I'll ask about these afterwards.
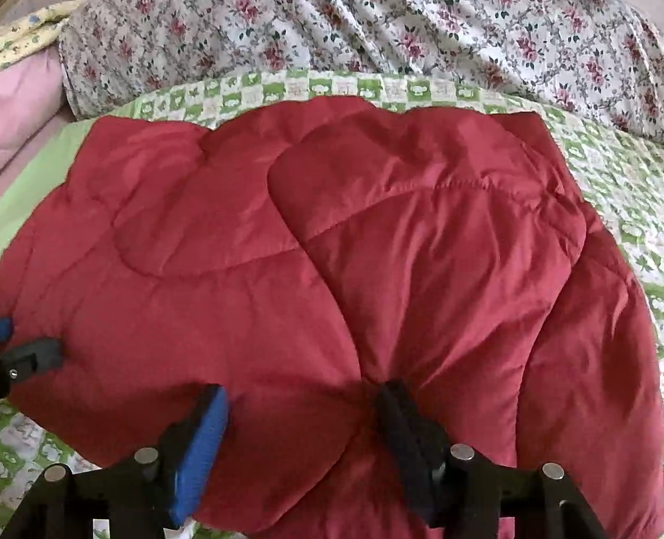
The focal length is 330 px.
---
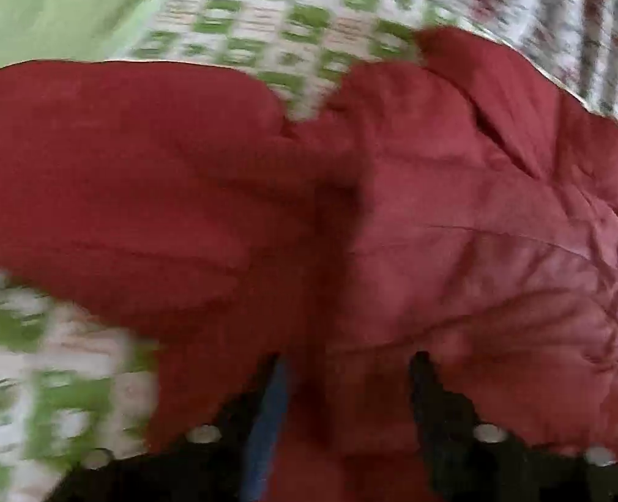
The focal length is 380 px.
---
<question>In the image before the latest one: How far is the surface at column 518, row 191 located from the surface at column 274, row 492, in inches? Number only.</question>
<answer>7.2</answer>
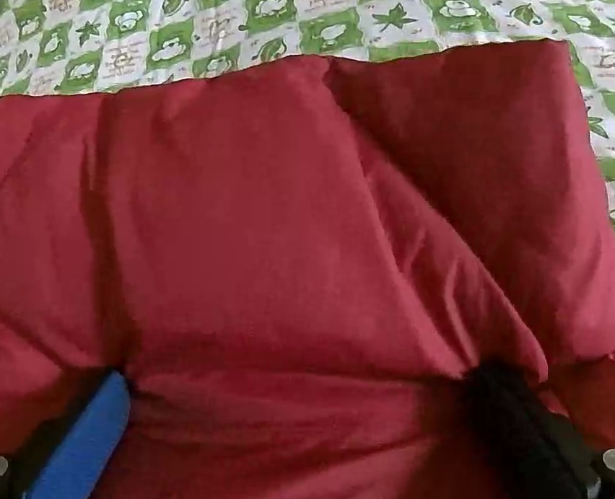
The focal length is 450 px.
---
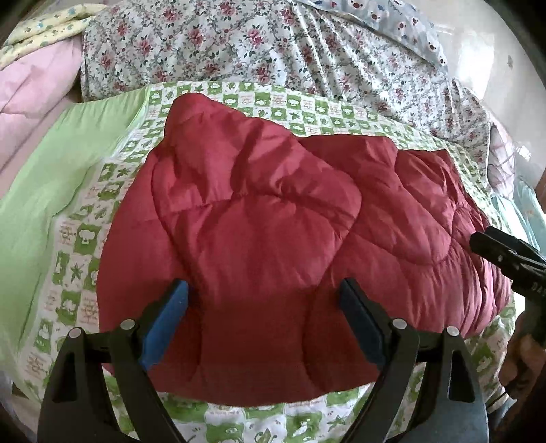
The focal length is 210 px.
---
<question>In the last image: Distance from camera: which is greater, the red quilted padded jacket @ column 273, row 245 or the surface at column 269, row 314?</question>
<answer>red quilted padded jacket @ column 273, row 245</answer>
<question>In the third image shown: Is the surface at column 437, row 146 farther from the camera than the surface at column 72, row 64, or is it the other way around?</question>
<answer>surface at column 72, row 64</answer>
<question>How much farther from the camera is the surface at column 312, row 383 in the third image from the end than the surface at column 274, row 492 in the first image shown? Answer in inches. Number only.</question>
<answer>1.7</answer>
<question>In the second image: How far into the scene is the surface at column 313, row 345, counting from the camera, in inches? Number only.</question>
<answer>5.3</answer>
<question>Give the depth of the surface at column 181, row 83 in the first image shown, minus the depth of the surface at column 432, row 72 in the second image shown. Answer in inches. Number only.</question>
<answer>11.9</answer>
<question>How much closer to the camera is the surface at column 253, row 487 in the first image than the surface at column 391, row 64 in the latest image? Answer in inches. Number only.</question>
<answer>13.0</answer>
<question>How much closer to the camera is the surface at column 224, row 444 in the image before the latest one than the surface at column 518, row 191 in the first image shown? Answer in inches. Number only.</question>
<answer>2.4</answer>
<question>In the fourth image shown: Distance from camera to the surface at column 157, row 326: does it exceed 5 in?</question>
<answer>No.</answer>
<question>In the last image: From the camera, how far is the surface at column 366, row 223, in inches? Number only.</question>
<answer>5.9</answer>
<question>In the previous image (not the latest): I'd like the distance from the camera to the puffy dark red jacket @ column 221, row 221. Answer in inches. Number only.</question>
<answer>4.1</answer>
